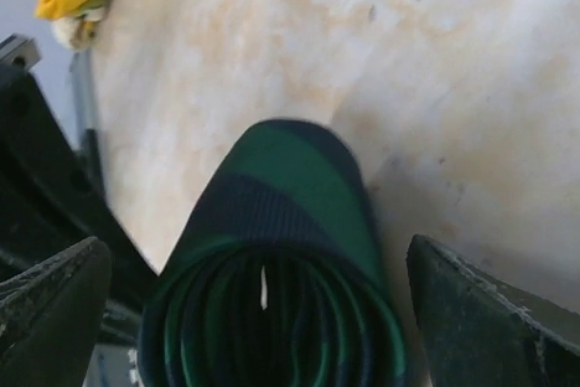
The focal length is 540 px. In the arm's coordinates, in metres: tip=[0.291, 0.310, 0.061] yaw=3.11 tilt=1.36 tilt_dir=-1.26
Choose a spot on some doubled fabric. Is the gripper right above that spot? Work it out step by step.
Doubled fabric: pixel (274, 356)
Spot straight below the gripper: (258, 248)
Offset right in the picture ≈ -0.028 m, after correcting for the viewing angle (in raw pixels, the point is right of the landing spot)
Offset up in the picture ≈ -0.029 m
Picture right, in the arm's axes = (cos(yaw), sin(yaw)) = (cos(3.11), sin(3.11)) = (-1.000, 0.032)
Picture up, in the arm's axes = (-sin(yaw), cos(yaw)) = (-0.032, -1.000)
Move = offset right × picture right + offset up × picture up = -0.028 × (-1.000, 0.032) + (-0.029) × (-0.032, -1.000) = (0.029, 0.028) m
Target = tip + move = (0.291, 0.310) + (0.029, 0.028) = (0.320, 0.338) m
Length of the move = √(0.029² + 0.028²) = 0.040 m
Lined up (within 0.02 m)? 0.040 ≥ 0.02, so no
